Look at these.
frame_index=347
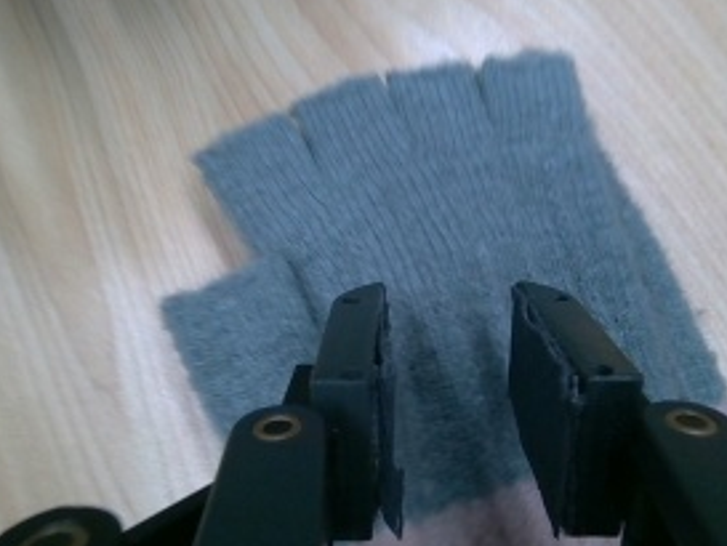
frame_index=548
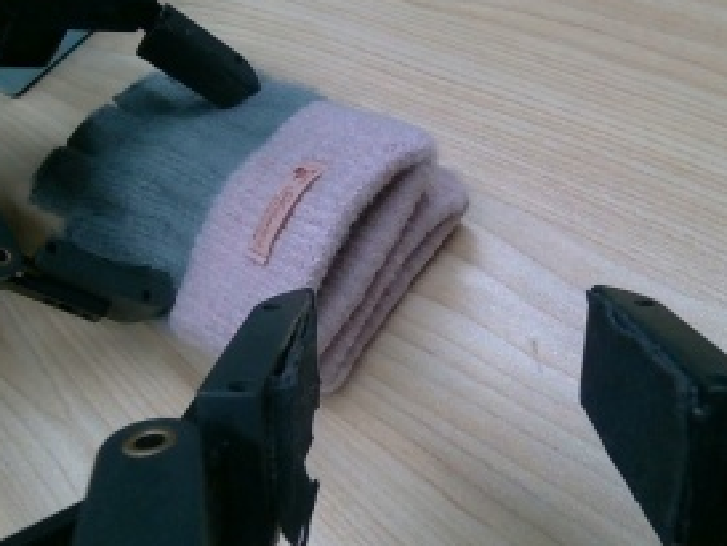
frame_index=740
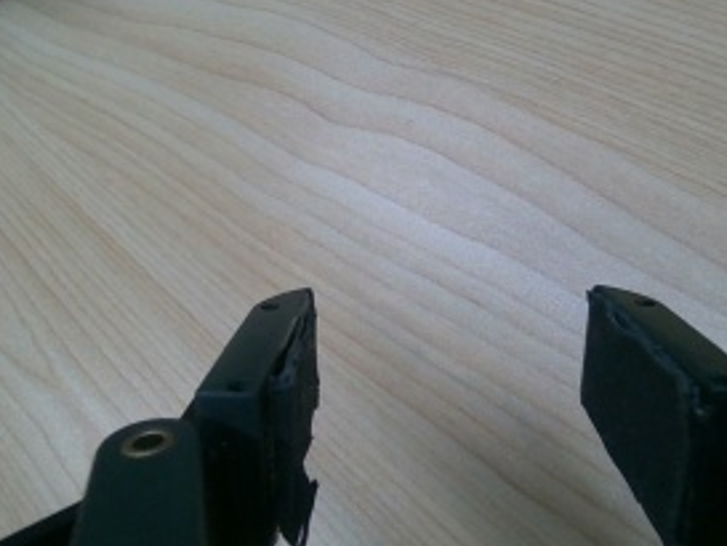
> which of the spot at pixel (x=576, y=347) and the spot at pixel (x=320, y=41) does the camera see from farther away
spot at pixel (x=320, y=41)
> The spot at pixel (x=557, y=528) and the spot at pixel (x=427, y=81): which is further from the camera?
spot at pixel (x=427, y=81)
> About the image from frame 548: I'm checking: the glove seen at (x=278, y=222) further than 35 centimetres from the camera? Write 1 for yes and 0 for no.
0
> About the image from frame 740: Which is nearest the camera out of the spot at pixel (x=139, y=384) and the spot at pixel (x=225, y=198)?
spot at pixel (x=139, y=384)
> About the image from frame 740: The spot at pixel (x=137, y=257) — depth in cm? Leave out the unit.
17.2
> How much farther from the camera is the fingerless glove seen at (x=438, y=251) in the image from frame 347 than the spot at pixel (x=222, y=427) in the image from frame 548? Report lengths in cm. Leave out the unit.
5.6
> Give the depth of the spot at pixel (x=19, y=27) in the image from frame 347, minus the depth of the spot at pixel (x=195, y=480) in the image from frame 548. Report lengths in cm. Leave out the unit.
11.4
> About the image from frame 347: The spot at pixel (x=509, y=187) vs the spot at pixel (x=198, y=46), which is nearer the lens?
spot at pixel (x=509, y=187)
